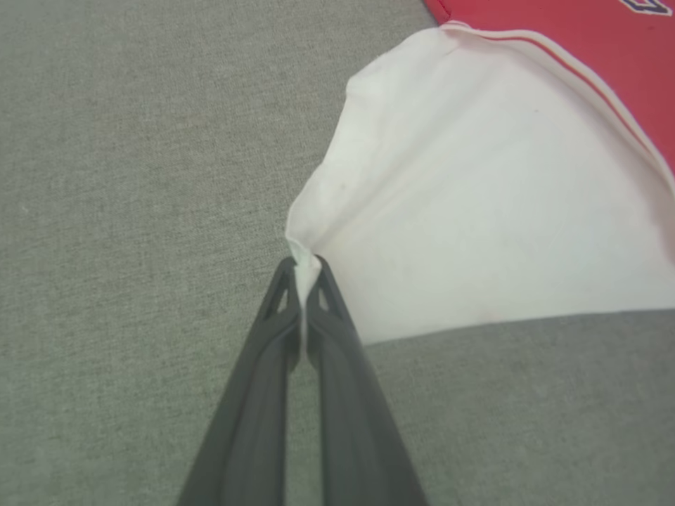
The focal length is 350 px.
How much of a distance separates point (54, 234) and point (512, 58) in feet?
0.815

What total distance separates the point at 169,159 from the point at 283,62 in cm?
8.3

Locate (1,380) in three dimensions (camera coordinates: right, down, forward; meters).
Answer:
(-0.144, 0.055, 0.134)

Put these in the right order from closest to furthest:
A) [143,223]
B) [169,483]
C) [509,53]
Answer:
1. [169,483]
2. [143,223]
3. [509,53]

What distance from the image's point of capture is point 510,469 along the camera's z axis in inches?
5.24

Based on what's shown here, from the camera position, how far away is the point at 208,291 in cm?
14.5

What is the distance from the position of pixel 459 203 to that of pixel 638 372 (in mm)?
100

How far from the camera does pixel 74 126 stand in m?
0.174

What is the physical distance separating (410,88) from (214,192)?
0.360 feet

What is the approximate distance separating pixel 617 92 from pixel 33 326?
1.005 feet

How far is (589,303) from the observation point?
150 mm

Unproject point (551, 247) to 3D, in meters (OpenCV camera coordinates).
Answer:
(0.094, -0.003, 0.155)

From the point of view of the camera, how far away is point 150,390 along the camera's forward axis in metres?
0.134

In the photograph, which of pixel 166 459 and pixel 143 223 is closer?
pixel 166 459

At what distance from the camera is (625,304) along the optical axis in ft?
0.494

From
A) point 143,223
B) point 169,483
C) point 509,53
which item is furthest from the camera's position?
point 509,53

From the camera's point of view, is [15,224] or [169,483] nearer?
[169,483]

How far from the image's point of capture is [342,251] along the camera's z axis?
0.495 ft

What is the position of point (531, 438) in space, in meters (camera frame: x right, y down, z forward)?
(0.074, 0.071, 0.136)

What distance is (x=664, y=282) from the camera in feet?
0.503

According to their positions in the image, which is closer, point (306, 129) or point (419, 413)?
point (419, 413)

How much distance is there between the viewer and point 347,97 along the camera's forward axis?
0.174 m

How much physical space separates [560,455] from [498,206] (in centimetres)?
10.3
